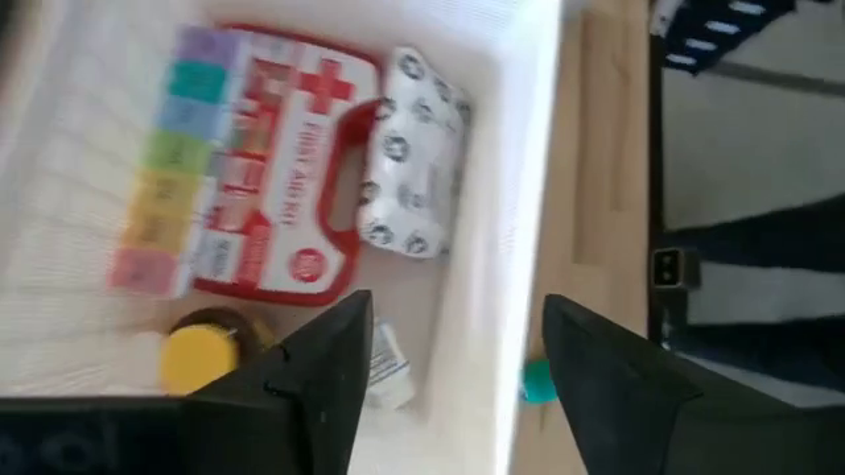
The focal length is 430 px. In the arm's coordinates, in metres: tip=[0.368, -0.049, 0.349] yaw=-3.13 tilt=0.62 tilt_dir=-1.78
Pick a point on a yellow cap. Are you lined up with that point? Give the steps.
Yellow cap: pixel (200, 356)
Where the gripper would land if lowered straight down: (387, 341)
Gap right in the picture ≈ -0.135 m
Gap up in the picture ≈ -0.013 m
Picture right, in the arm's axes = (cos(yaw), sin(yaw)) = (cos(-3.13), sin(-3.13)) = (-1.000, -0.012)
Picture up, in the arm's axes = (-sin(yaw), cos(yaw)) = (0.012, -1.000)
Move = gap right × picture right + gap up × picture up = -0.135 × (-1.000, -0.012) + (-0.013) × (0.012, -1.000) = (0.135, 0.015) m
New position = tip + move = (0.368, -0.049) + (0.135, 0.015) = (0.503, -0.034) m
Distance to move = √(0.135² + 0.015²) = 0.136 m
Lined up (within 0.02 m)? 0.136 ≥ 0.02, so no
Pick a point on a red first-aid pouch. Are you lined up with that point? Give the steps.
Red first-aid pouch: pixel (270, 178)
Where the gripper would land if lowered straight down: (387, 341)
Gap right in the picture ≈ -0.108 m
Gap up in the picture ≈ 0.135 m
Picture right, in the arm's axes = (cos(yaw), sin(yaw)) = (cos(-3.13), sin(-3.13)) = (-1.000, -0.012)
Picture up, in the arm's axes = (-sin(yaw), cos(yaw)) = (0.012, -1.000)
Move = gap right × picture right + gap up × picture up = -0.108 × (-1.000, -0.012) + 0.135 × (0.012, -1.000) = (0.110, -0.134) m
New position = tip + move = (0.368, -0.049) + (0.110, -0.134) = (0.478, -0.183) m
Distance to move = √(0.110² + (-0.134)²) = 0.173 m
Lined up (within 0.02 m)? 0.173 ≥ 0.02, so no
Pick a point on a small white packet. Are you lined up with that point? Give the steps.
Small white packet: pixel (390, 370)
Where the gripper would land if lowered straight down: (387, 341)
Gap right in the picture ≈ 0.003 m
Gap up in the picture ≈ -0.026 m
Picture right, in the arm's axes = (cos(yaw), sin(yaw)) = (cos(-3.13), sin(-3.13)) = (-1.000, -0.012)
Picture up, in the arm's axes = (-sin(yaw), cos(yaw)) = (0.012, -1.000)
Move = gap right × picture right + gap up × picture up = 0.003 × (-1.000, -0.012) + (-0.026) × (0.012, -1.000) = (-0.003, 0.026) m
New position = tip + move = (0.368, -0.049) + (-0.003, 0.026) = (0.365, -0.023) m
Distance to move = √((-0.003)² + 0.026²) = 0.026 m
Lined up (within 0.02 m)? 0.026 ≥ 0.02, so no
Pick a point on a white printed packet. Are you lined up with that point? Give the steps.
White printed packet: pixel (416, 151)
Where the gripper would land if lowered straight down: (387, 341)
Gap right in the picture ≈ 0.019 m
Gap up in the picture ≈ 0.167 m
Picture right, in the arm's axes = (cos(yaw), sin(yaw)) = (cos(-3.13), sin(-3.13)) = (-1.000, -0.012)
Picture up, in the arm's axes = (-sin(yaw), cos(yaw)) = (0.012, -1.000)
Move = gap right × picture right + gap up × picture up = 0.019 × (-1.000, -0.012) + 0.167 × (0.012, -1.000) = (-0.017, -0.167) m
New position = tip + move = (0.368, -0.049) + (-0.017, -0.167) = (0.351, -0.216) m
Distance to move = √((-0.017)² + (-0.167)²) = 0.168 m
Lined up (within 0.02 m)? 0.168 ≥ 0.02, so no
